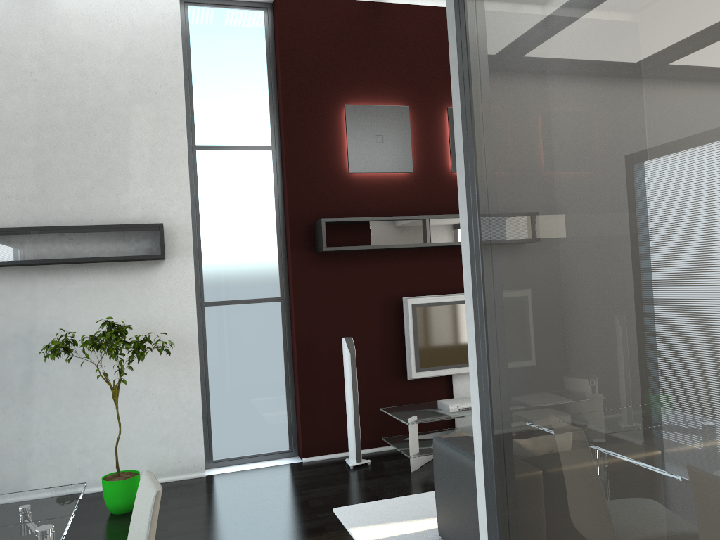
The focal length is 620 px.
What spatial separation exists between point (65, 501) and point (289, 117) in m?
4.08

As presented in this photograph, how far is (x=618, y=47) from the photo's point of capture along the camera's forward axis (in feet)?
3.81

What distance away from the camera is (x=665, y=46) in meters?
1.05

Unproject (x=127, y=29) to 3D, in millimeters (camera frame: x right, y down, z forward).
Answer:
(-2092, -2168, 5614)

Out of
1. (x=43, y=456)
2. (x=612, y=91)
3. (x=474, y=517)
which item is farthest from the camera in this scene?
(x=43, y=456)

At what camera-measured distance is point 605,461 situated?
4.13 feet

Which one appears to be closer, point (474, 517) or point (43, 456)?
point (474, 517)

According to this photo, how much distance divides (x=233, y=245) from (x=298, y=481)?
7.45 feet

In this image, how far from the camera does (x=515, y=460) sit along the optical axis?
160 centimetres

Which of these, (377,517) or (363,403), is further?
(363,403)

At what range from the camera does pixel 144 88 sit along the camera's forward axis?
5.64 m

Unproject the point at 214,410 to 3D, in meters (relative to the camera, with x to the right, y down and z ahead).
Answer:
(-1.39, 1.33, 5.92)

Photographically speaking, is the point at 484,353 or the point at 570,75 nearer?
the point at 570,75

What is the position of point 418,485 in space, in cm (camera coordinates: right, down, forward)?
(48, 175, 506)

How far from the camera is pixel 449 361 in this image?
6.20 metres

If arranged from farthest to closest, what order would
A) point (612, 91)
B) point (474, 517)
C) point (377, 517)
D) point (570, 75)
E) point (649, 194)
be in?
1. point (377, 517)
2. point (474, 517)
3. point (570, 75)
4. point (612, 91)
5. point (649, 194)

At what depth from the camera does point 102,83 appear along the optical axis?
5536 mm

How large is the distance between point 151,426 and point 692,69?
5.42 meters

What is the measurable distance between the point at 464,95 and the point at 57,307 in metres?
4.70

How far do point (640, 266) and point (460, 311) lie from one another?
5158mm

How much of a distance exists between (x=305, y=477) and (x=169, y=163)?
120 inches

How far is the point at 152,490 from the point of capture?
2.32m

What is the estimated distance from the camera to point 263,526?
439 cm
